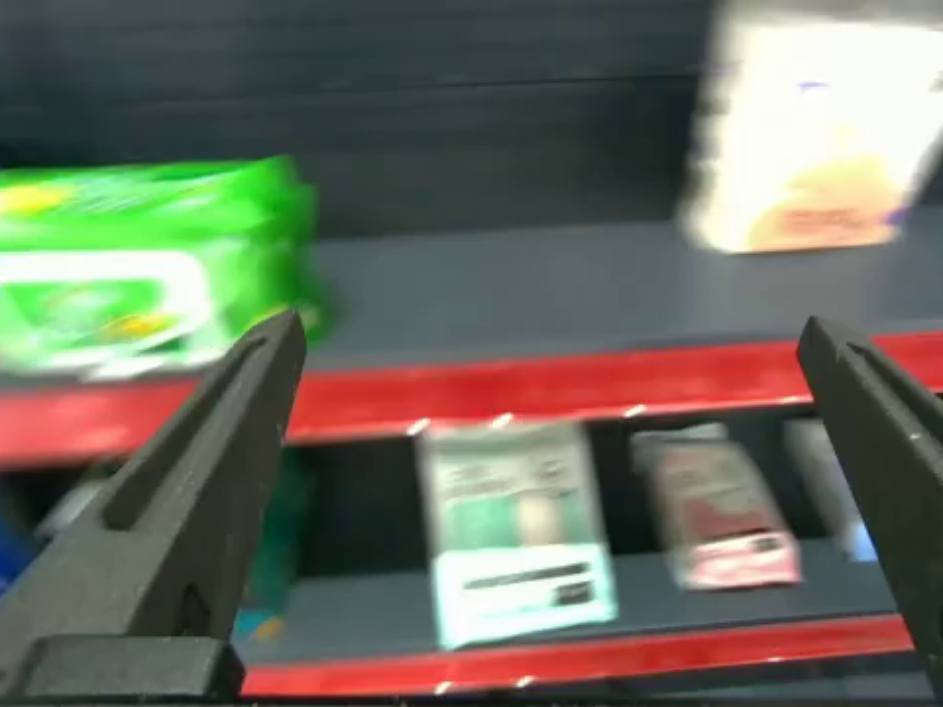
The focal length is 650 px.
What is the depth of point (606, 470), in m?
0.787
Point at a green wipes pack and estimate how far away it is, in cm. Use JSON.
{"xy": [99, 266], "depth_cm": 31.7}
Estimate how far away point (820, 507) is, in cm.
74.4
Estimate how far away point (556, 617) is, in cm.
63.5
